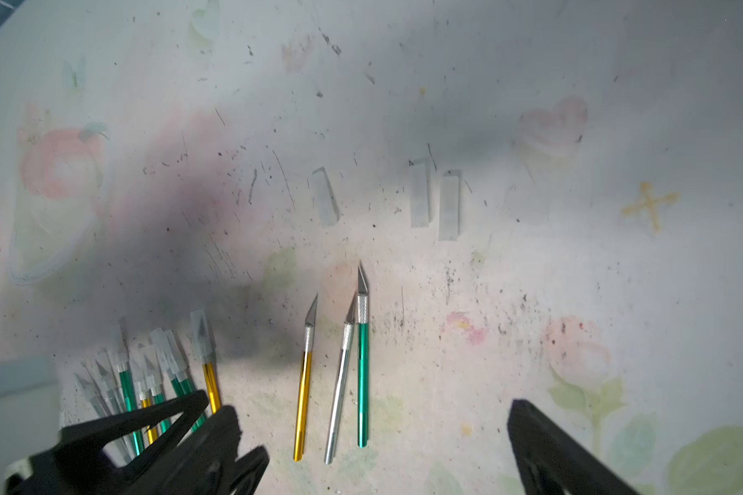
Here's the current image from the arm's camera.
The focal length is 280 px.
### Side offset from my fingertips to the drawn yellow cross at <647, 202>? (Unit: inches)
Maybe 6.4 in right.

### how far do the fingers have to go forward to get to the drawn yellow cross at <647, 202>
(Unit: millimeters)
98 mm ahead.

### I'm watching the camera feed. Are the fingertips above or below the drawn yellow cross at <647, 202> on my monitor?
The fingertips appear below the drawn yellow cross at <647, 202> in the image.

